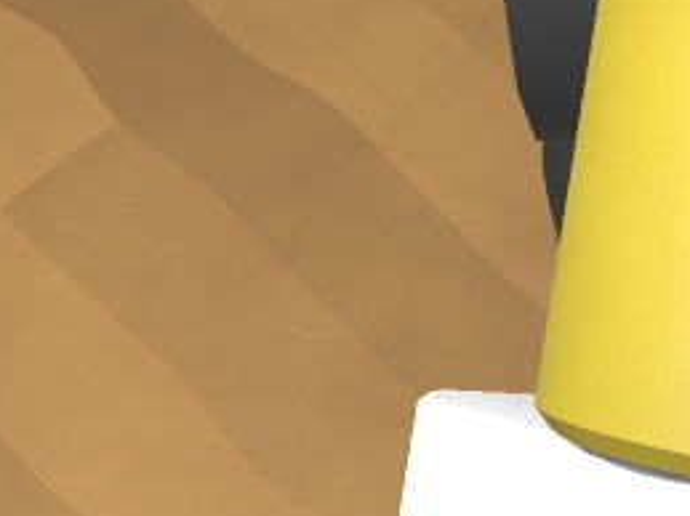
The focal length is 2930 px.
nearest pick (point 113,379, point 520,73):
point 520,73
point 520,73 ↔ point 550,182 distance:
7.9 centimetres
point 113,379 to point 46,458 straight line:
2.4 centimetres
